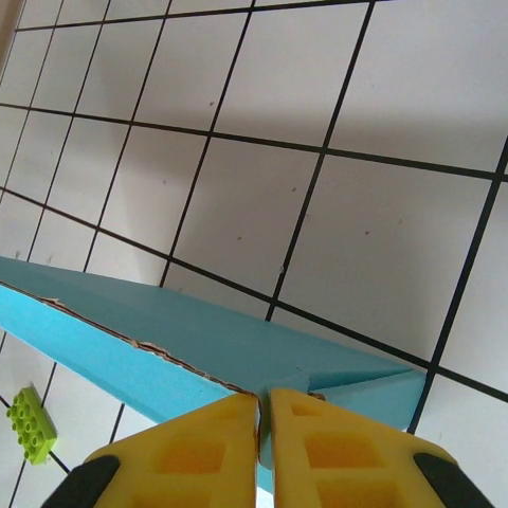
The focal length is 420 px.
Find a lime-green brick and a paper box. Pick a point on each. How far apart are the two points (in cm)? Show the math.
Lime-green brick: at (30, 423), depth: about 36.8 cm
Paper box: at (191, 344), depth: about 12.0 cm
Difference across the image: about 21.8 cm
Depth difference = 36.8 - 12.0 = 24.8 cm
Distance = sqrt(difference across the image^2 + depth difference^2) = sqrt(21.8^2 + 24.8^2) = 33.0 cm
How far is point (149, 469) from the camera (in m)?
0.061
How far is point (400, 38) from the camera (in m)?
0.246
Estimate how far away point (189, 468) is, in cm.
7.2
